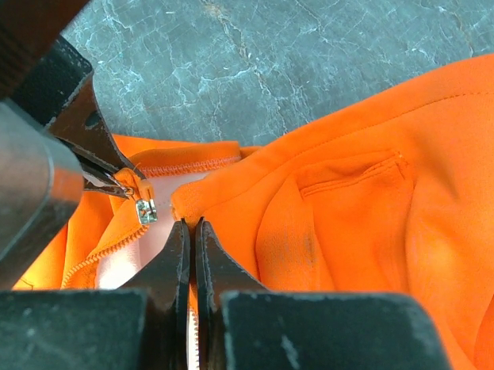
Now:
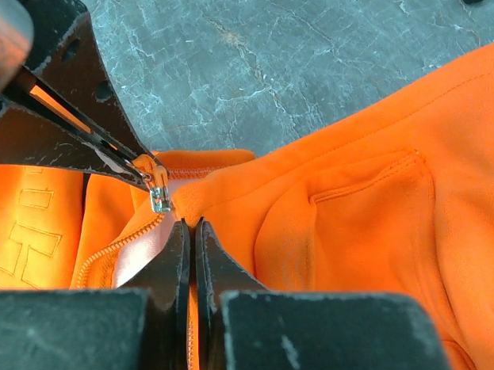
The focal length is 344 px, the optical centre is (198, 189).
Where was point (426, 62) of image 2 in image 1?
[409, 46]
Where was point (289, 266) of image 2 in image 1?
[278, 261]
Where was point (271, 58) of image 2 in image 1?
[256, 35]
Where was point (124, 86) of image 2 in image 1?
[101, 61]
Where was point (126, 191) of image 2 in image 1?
hidden
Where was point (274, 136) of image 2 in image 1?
[259, 119]
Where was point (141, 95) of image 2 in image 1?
[120, 72]
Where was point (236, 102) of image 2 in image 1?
[221, 82]
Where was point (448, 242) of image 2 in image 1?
[424, 234]
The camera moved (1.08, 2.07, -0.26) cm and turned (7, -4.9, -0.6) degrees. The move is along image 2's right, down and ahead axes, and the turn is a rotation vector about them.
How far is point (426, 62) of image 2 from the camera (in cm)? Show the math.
Match in image 1: (409, 46)
Lens distortion: small
With the camera's turn undone = (409, 46) rotated by (-7, 4.9, 0.6) degrees = (443, 89)
Parallax in y = 89 - 62 = 27 px
Pixels from centre = 89 - 189 = -100 px
Depth = (focal length * move down - pixels from centre * move ahead) / parallax = (344 * 2.07 - (-100) * (-0.26)) / 27 = (712.08 - 26) / 27 = 686.08 / 27 = 25.4 cm
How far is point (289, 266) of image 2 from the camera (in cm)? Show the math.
Match in image 1: (278, 261)
Lens distortion: small
With the camera's turn undone = (278, 261) rotated by (-7, 4.9, 0.6) degrees = (312, 310)
Parallax in y = 310 - 266 = 44 px
Pixels from centre = 310 - 189 = 121 px
Depth = (focal length * move down - pixels from centre * move ahead) / parallax = (344 * 2.07 - 121 * (-0.26)) / 44 = (712.08 - (-31.46)) / 44 = 743.54 / 44 = 16.9 cm
